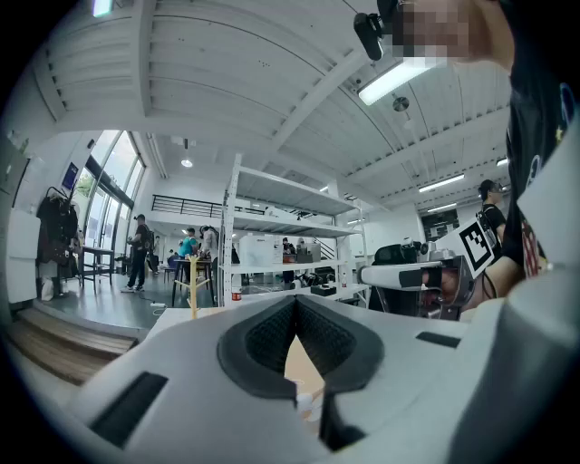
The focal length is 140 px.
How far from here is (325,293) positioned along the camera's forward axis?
4.624 ft

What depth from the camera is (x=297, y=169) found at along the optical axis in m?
2.323

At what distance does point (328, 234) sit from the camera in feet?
6.675

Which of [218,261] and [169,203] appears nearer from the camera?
[218,261]

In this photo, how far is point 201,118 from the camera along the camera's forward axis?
1320 mm

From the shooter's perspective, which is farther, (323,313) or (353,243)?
(353,243)

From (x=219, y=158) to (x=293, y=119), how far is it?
13.983ft

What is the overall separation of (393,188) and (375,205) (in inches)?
30.21

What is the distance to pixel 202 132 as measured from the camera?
1.376m

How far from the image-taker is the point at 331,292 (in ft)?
4.744

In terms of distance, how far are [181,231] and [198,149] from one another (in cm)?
333.2

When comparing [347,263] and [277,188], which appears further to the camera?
[347,263]

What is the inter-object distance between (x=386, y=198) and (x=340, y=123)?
3205 mm

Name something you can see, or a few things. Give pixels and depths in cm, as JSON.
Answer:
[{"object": "mug tree", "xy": [194, 294], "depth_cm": 43.3}]

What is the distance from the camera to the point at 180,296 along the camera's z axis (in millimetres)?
1953

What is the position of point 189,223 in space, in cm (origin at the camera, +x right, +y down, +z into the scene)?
(-445.7, -19.4, 509.9)

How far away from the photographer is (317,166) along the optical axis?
2441 millimetres

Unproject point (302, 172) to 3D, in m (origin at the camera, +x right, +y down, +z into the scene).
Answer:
(0.173, -1.033, 2.443)
